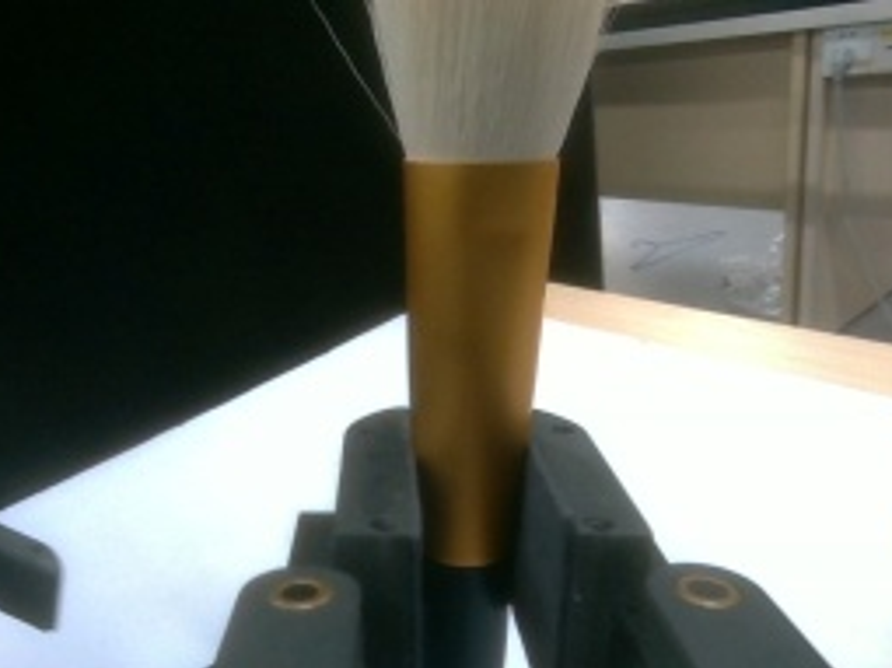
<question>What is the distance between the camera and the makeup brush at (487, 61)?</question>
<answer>7.2 centimetres</answer>
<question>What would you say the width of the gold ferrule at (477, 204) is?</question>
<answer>1.5 centimetres</answer>
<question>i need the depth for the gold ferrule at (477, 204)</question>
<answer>7.9 centimetres</answer>
